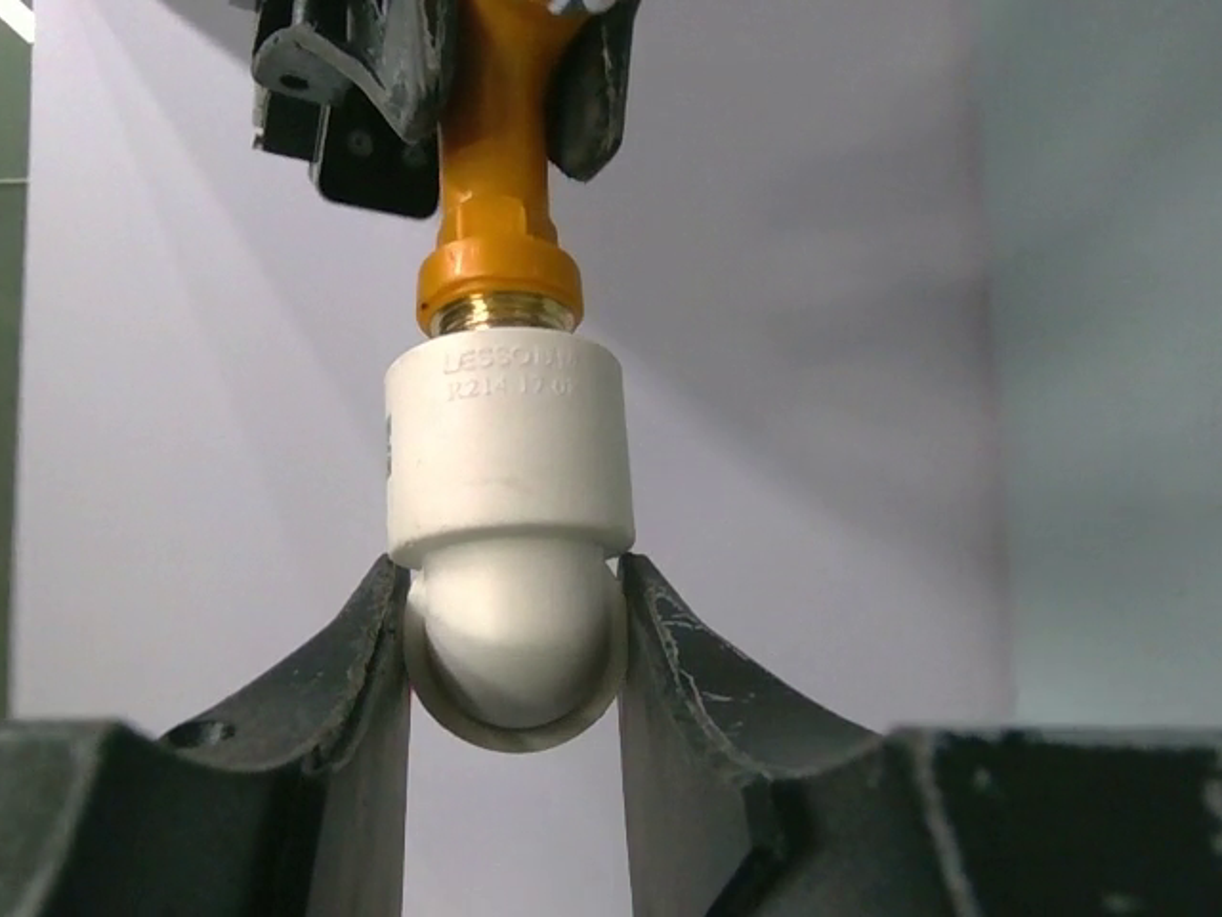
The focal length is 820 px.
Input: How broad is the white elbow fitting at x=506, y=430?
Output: approximately 3.6 cm
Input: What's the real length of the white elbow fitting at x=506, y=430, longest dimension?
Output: approximately 6.0 cm
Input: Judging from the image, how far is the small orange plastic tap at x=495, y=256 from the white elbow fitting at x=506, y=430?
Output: approximately 3.3 cm
